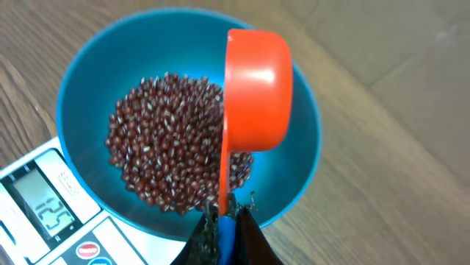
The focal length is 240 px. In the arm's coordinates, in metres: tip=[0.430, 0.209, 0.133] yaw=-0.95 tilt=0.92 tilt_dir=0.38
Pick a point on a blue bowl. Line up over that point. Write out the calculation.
Blue bowl: at (164, 40)
Going straight down, the gripper lands at: (186, 234)
Gap right in the image ≈ -0.042 m
Gap up in the image ≈ 0.142 m
Image right, in the arm's axes = (cos(yaw), sin(yaw)) = (cos(-0.95), sin(-0.95)) = (0.582, -0.813)
Image up, in the arm's axes = (-sin(yaw), cos(yaw)) = (0.813, 0.582)
Move = gap right · image right + gap up · image up = -0.042 · (0.582, -0.813) + 0.142 · (0.813, 0.582) = (0.091, 0.117) m
Target = tip + move = (0.430, 0.209) + (0.091, 0.117) = (0.521, 0.326) m
Length of the move = √(0.091² + 0.117²) = 0.148 m
Already lined up (within 0.02 m)? 0.148 ≥ 0.02, so no
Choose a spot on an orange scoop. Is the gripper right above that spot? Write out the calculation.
Orange scoop: at (258, 62)
Going straight down, the gripper lands at: (186, 234)
Gap right in the image ≈ 0.005 m
Gap up in the image ≈ 0.063 m
Image right, in the arm's axes = (cos(yaw), sin(yaw)) = (cos(-0.95), sin(-0.95)) = (0.582, -0.813)
Image up, in the arm's axes = (-sin(yaw), cos(yaw)) = (0.813, 0.582)
Move = gap right · image right + gap up · image up = 0.005 · (0.582, -0.813) + 0.063 · (0.813, 0.582) = (0.054, 0.033) m
Target = tip + move = (0.430, 0.209) + (0.054, 0.033) = (0.484, 0.242) m
Length of the move = √(0.054² + 0.033²) = 0.063 m
Lined up (within 0.02 m)? 0.063 ≥ 0.02, so no
